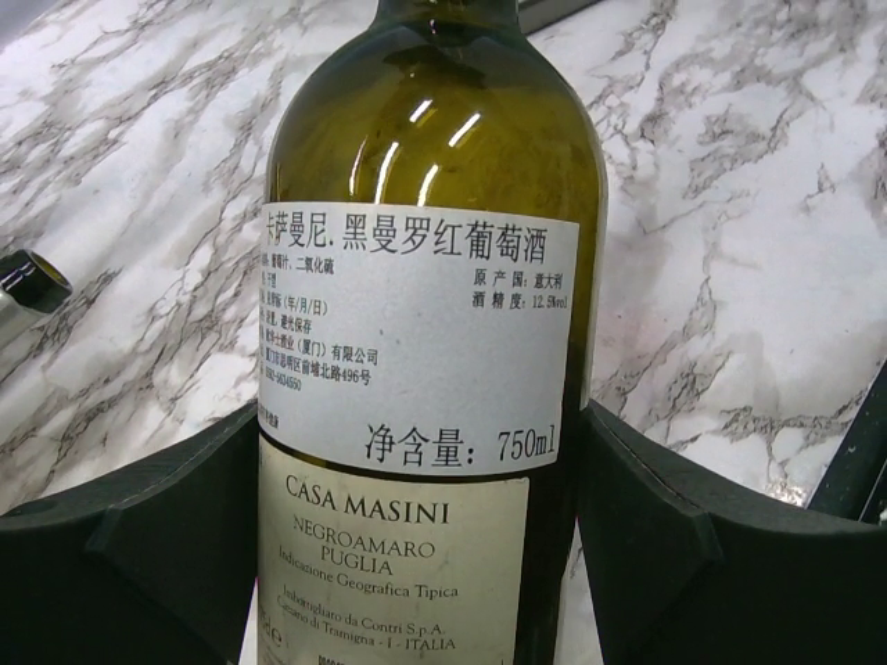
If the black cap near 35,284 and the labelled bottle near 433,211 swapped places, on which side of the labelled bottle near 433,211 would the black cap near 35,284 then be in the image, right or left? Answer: right
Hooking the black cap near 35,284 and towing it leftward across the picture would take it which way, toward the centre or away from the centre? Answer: away from the centre
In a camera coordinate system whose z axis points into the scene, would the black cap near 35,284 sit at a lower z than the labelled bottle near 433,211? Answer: no
